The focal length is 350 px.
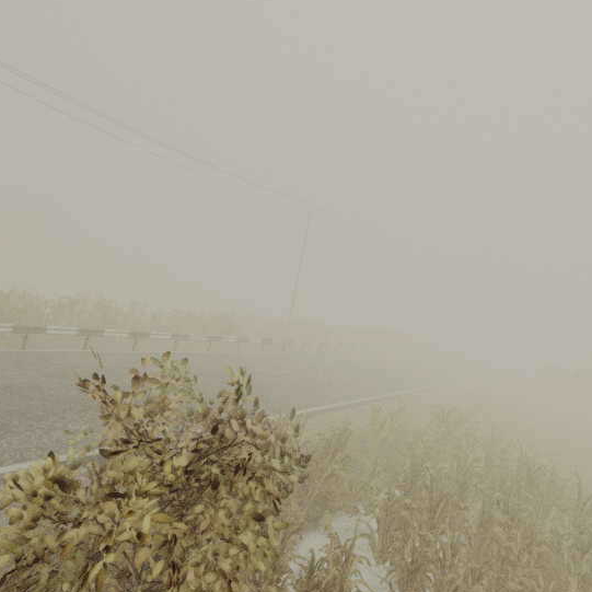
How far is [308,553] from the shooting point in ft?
23.4

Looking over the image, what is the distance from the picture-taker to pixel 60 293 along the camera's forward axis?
2939 cm

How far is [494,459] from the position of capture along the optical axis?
32.2ft

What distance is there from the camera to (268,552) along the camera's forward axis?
3783 millimetres

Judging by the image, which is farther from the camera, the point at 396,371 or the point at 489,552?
the point at 396,371

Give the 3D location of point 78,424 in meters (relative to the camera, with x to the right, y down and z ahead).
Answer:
(-5.19, 3.06, 8.70)

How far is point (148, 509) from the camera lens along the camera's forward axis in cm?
340

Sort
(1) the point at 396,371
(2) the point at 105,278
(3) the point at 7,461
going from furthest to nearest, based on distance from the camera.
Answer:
1. (2) the point at 105,278
2. (1) the point at 396,371
3. (3) the point at 7,461

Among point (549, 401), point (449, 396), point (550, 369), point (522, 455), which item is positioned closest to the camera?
point (522, 455)

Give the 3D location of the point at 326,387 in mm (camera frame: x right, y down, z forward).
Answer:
(1504, 4407, 16922)

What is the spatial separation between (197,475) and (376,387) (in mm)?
16691

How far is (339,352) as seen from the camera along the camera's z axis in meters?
28.7

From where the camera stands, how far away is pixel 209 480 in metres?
4.31

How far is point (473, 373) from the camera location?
34973mm

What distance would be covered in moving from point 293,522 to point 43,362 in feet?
31.6

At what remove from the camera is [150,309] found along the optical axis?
104 feet

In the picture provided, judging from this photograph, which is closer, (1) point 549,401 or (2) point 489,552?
(2) point 489,552

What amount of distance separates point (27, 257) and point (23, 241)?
23.4 ft

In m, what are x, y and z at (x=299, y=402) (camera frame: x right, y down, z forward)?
(0.16, 4.22, 14.10)
